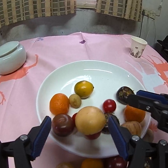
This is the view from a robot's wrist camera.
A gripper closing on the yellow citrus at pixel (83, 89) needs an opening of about 0.04m.
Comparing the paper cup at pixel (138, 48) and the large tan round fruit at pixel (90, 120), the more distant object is the paper cup.
